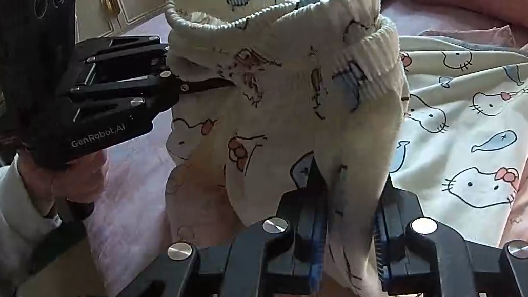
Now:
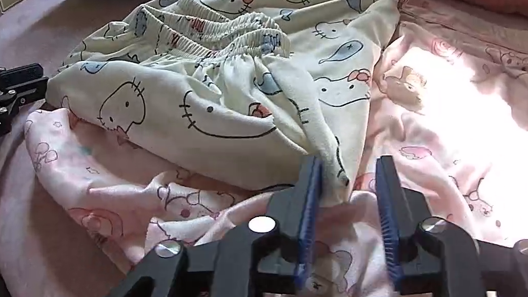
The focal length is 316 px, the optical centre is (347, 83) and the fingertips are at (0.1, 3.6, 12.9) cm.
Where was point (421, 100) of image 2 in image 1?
out of view
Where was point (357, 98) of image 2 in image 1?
[499, 201]
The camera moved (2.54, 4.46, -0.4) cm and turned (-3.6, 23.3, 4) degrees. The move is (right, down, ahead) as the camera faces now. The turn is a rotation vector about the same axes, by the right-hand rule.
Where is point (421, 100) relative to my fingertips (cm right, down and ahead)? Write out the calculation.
In image 1: out of view, so can't triangulate
Depth ≈ 20.9 cm
Right of the camera = (x - centre x) * depth / focal length = (421 - 347) * 20.9 / 316 = 4.9 cm
Down from the camera = (y - centre y) * depth / focal length = (100 - 83) * 20.9 / 316 = 1.1 cm
Offset = (right, down, depth) - fingertips = (4.9, 1.1, 20.9) - (0.1, 3.6, 12.9) = (4.8, -2.5, 8.0) cm
Between the fingers? no
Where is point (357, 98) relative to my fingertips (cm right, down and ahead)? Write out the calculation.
In image 1: (499, 201)
Lens distortion: too large to triangulate
Depth ≈ 17.9 cm
Right of the camera = (x - centre x) * depth / focal length = (357 - 347) * 17.9 / 316 = 0.6 cm
Down from the camera = (y - centre y) * depth / focal length = (98 - 83) * 17.9 / 316 = 0.8 cm
Offset = (right, down, depth) - fingertips = (0.6, 0.8, 17.9) - (0.1, 3.6, 12.9) = (0.5, -2.8, 5.0) cm
Between the fingers? no
